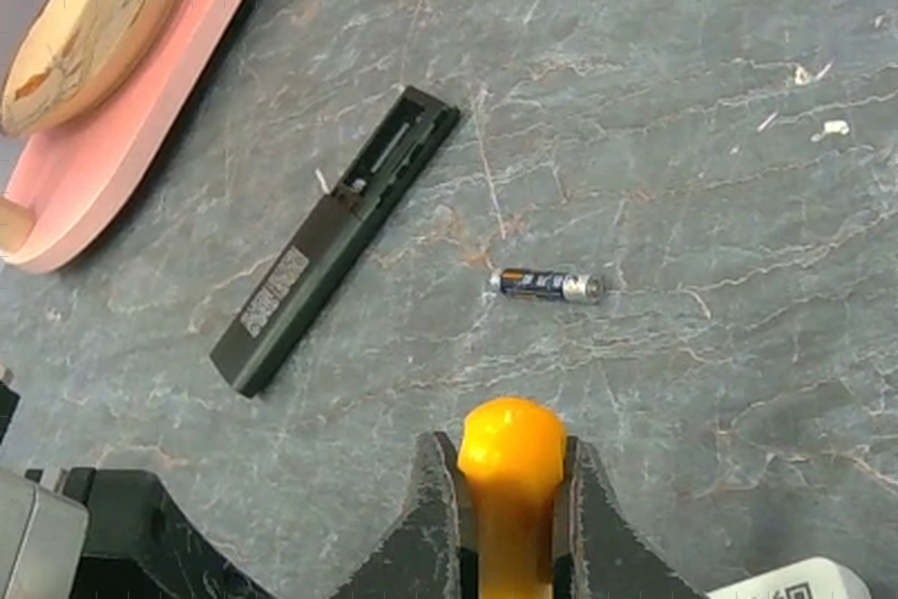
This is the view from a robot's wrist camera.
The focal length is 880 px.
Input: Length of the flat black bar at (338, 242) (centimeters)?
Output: about 14.8 centimeters
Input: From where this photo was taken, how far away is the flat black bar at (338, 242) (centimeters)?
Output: about 36.3 centimeters
